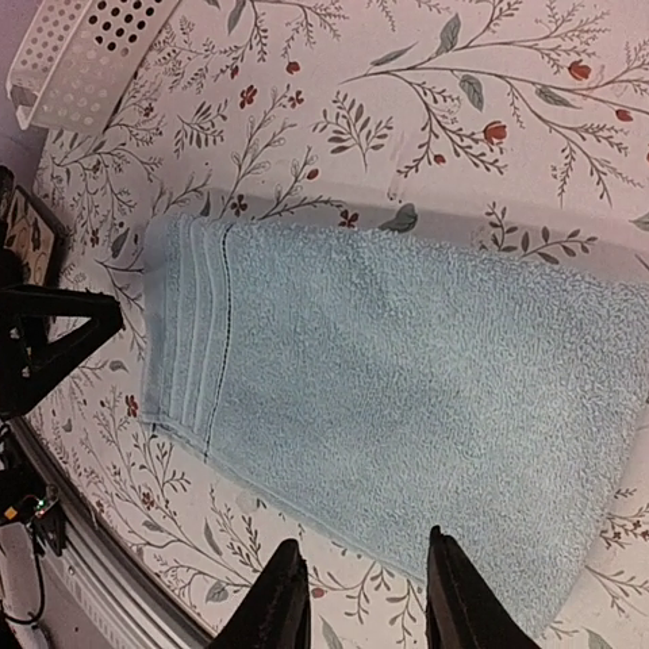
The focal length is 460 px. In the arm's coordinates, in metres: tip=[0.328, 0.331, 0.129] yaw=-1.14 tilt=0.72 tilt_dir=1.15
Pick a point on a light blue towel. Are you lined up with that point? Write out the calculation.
Light blue towel: at (399, 384)
Spot straight below the gripper: (491, 457)
Error right in the picture ≈ -0.041 m
Error up in the picture ≈ 0.032 m
Picture right, in the arm's axes = (cos(yaw), sin(yaw)) = (cos(-1.14), sin(-1.14)) = (0.418, -0.909)
Picture up, in the arm's axes = (-sin(yaw), cos(yaw)) = (0.909, 0.418)
Move = error right · picture right + error up · picture up = -0.041 · (0.418, -0.909) + 0.032 · (0.909, 0.418) = (0.012, 0.051) m
Target = tip + move = (0.328, 0.331) + (0.012, 0.051) = (0.340, 0.382) m
Distance to move = √(0.012² + 0.051²) = 0.052 m
Lined up (within 0.02 m)? 0.052 ≥ 0.02, so no
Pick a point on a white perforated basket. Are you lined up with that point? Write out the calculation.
White perforated basket: at (83, 47)
Spot straight below the gripper: (491, 457)
Error right in the picture ≈ -0.300 m
Error up in the picture ≈ 0.314 m
Picture right, in the arm's axes = (cos(yaw), sin(yaw)) = (cos(-1.14), sin(-1.14)) = (0.418, -0.909)
Picture up, in the arm's axes = (-sin(yaw), cos(yaw)) = (0.909, 0.418)
Move = error right · picture right + error up · picture up = -0.300 · (0.418, -0.909) + 0.314 · (0.909, 0.418) = (0.160, 0.404) m
Target = tip + move = (0.328, 0.331) + (0.160, 0.404) = (0.488, 0.735) m
Distance to move = √(0.160² + 0.404²) = 0.435 m
Lined up (within 0.02 m)? 0.435 ≥ 0.02, so no
